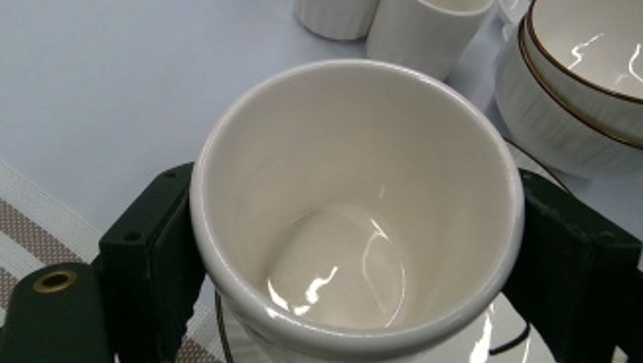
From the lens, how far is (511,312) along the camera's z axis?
0.691 ft

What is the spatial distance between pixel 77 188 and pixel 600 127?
26.0 centimetres

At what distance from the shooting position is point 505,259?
0.076m

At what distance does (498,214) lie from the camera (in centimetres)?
8.5

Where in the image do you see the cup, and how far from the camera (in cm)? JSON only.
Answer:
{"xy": [354, 217], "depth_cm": 13.1}

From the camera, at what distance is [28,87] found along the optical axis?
236mm

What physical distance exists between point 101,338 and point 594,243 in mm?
73

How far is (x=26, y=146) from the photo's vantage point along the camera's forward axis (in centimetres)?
21.8

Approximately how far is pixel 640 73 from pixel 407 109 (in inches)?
9.01

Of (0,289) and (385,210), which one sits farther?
(0,289)

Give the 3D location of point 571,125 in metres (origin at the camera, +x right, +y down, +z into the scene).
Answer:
(0.124, -0.028, 0.216)

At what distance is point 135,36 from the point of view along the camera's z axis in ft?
0.888

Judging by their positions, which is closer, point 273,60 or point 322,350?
point 322,350

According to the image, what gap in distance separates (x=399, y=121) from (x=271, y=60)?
0.195 m

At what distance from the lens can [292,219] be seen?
0.418 ft

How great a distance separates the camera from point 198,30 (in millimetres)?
283

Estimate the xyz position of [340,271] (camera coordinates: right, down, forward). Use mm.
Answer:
(5, 24, 118)

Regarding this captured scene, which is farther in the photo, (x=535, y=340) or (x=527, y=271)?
(x=535, y=340)
